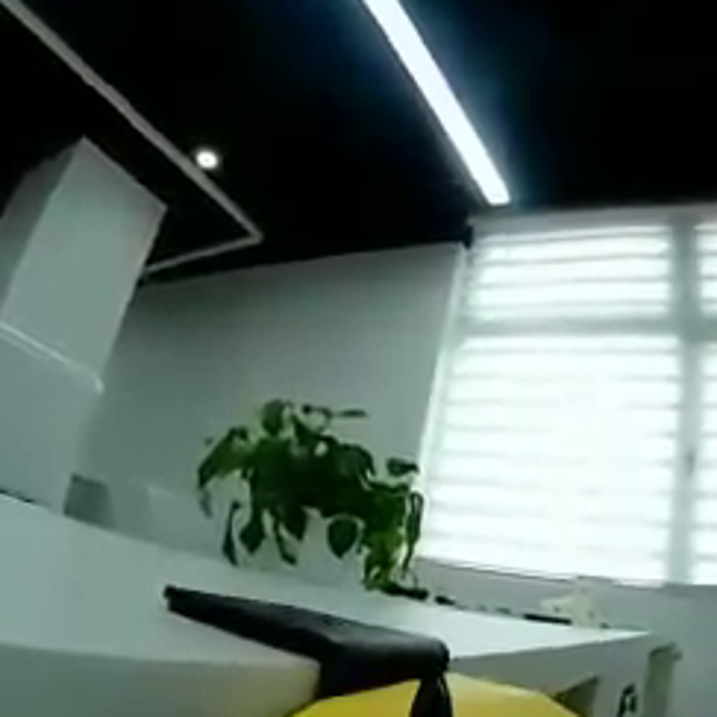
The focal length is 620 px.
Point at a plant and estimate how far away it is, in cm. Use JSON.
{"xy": [298, 471], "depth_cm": 101.7}
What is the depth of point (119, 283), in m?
3.02
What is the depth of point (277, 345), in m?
3.44
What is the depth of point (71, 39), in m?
2.24
